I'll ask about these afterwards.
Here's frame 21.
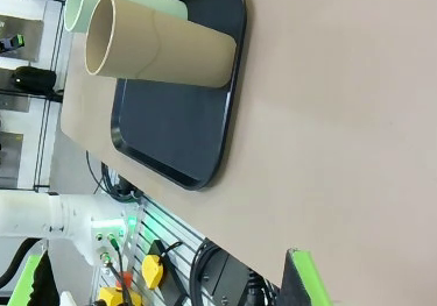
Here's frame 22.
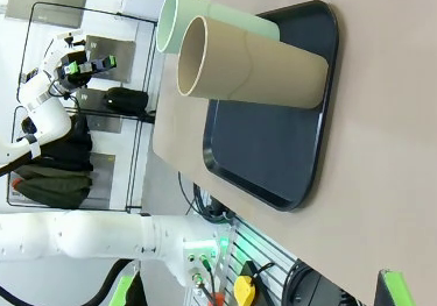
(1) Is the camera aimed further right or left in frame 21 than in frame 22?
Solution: Right
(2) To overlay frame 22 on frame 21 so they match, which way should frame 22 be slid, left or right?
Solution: Left
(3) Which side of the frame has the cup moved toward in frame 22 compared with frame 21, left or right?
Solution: Right
